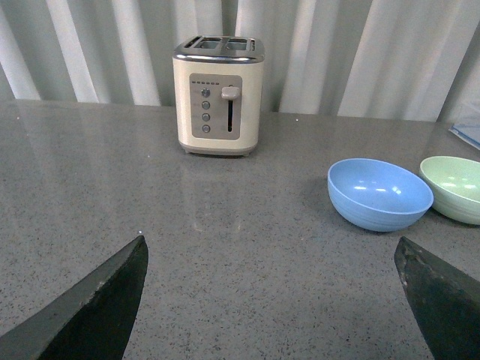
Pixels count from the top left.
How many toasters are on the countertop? One
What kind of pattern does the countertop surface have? Fine speckles
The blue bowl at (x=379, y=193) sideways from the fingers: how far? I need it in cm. 20.4 cm right
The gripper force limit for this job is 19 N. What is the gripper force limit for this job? 19 N
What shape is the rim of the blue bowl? Round
